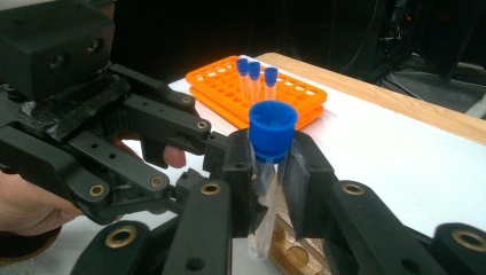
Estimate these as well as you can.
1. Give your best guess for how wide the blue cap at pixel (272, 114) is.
roughly 1.3 cm
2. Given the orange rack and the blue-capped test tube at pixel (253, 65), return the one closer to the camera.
the blue-capped test tube
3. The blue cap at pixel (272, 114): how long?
roughly 1.9 cm
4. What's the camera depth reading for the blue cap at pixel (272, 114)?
roughly 7.4 cm
